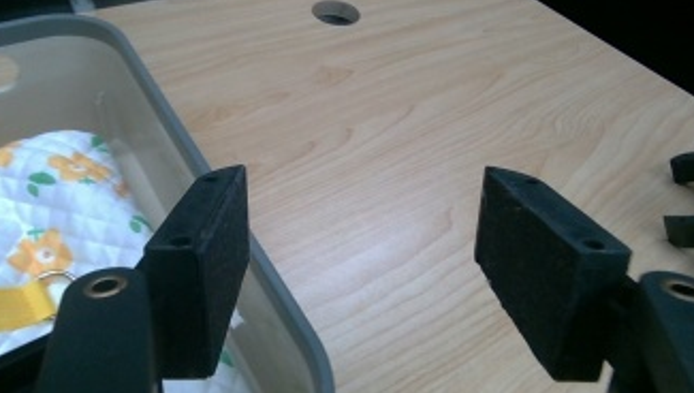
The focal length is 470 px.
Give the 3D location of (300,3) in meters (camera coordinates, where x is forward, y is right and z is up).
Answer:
(0.465, -0.049, 0.198)

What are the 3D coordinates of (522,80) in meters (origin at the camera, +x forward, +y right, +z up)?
(0.439, 0.163, 0.109)

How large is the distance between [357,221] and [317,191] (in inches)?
1.36

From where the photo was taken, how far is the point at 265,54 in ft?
1.310

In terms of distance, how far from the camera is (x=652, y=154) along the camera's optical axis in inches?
15.62

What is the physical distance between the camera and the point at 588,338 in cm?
7.5

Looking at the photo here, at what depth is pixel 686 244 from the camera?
32.1 centimetres

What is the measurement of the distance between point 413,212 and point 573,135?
0.178 metres

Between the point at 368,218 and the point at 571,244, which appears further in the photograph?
the point at 368,218

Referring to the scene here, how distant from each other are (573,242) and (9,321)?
0.223 m

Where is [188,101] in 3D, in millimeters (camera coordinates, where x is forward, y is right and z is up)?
(345, -121, 73)

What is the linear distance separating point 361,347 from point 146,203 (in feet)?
0.501

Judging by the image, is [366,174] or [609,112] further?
[609,112]

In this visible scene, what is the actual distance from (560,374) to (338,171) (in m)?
0.256

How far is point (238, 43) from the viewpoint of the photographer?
403mm

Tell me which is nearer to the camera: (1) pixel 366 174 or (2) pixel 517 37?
(1) pixel 366 174

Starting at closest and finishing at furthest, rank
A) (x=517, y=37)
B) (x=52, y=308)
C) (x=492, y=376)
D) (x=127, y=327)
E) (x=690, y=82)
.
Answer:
(x=127, y=327) < (x=52, y=308) < (x=492, y=376) < (x=517, y=37) < (x=690, y=82)

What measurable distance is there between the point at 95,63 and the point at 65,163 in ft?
0.217

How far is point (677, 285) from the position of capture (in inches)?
2.66

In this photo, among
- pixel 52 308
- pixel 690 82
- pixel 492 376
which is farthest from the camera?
pixel 690 82

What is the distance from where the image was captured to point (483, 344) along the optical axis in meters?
0.263

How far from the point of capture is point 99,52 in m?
0.255

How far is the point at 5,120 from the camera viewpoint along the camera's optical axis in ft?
0.849
